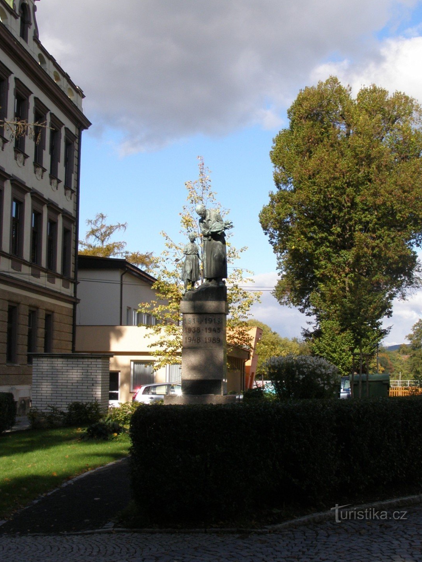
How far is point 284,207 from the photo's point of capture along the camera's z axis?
35968mm

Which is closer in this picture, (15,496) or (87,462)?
(15,496)

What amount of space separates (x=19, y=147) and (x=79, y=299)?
345 inches

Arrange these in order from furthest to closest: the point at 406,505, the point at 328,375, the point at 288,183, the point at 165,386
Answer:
the point at 288,183 > the point at 165,386 > the point at 328,375 > the point at 406,505

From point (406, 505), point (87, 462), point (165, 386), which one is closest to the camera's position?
point (406, 505)

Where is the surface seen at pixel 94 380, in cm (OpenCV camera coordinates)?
(-331, 283, 1949)

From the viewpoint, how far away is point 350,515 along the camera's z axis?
7.89 meters

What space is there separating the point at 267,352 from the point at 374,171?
131ft

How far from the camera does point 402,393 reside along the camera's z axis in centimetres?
2738

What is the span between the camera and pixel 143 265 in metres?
57.0

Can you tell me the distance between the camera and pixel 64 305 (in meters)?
31.8

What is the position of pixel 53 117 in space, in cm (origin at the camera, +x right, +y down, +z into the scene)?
(-710, -735, 3062)

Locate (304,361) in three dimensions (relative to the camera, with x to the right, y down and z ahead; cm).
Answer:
(238, 207, 1747)

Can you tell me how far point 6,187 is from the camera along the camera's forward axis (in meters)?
25.8

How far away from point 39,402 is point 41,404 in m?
0.09

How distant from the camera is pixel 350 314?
31.8m

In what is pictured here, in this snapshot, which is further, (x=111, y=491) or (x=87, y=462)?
(x=87, y=462)

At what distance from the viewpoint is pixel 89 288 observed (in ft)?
128

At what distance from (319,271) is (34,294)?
14.1 m

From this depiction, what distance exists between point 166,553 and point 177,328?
21.1 metres

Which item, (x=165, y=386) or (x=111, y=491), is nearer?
(x=111, y=491)

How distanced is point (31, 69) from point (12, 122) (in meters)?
17.7

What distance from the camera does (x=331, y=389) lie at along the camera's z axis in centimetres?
1772
